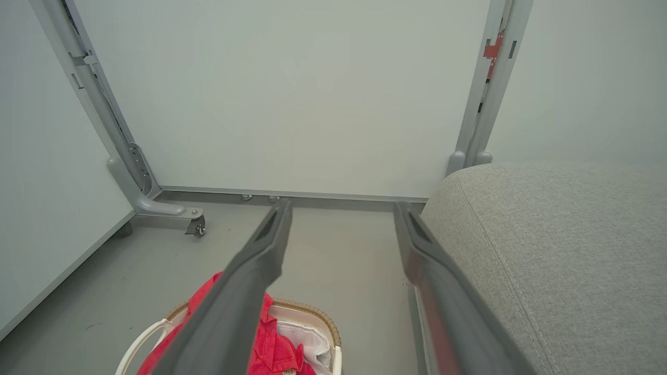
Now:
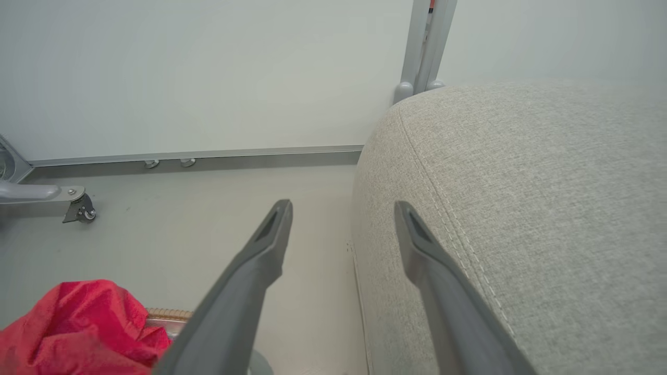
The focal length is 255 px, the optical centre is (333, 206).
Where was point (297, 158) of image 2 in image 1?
[361, 203]
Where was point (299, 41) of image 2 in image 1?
[379, 120]
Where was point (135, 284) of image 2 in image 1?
hidden
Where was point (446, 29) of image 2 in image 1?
[495, 114]
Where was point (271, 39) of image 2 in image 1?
[359, 117]
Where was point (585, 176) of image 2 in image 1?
[579, 229]
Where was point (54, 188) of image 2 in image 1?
[182, 208]
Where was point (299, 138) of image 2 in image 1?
[367, 187]
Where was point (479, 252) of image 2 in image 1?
[510, 266]
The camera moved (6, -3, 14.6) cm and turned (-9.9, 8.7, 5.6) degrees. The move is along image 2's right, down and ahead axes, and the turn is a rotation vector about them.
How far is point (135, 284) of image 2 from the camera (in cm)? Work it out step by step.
Match in image 1: hidden, so can't triangulate
Depth ≈ 50.9 cm
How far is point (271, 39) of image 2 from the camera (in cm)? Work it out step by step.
Match in image 1: (359, 117)
Lens distortion: small
With the camera's turn undone = (359, 117) rotated by (9.9, -8.7, -5.6) degrees = (309, 64)
Parallax in x = 309 - 271 = 38 px
Pixels from centre = 309 - 333 = -24 px
Depth = (focal length · move right - pixels from centre · move ahead) / parallax = (255 · 6 - (-24) · 14.6) / 38 = (1530 - (-350.4)) / 38 = 1880.4 / 38 = 49.5 cm
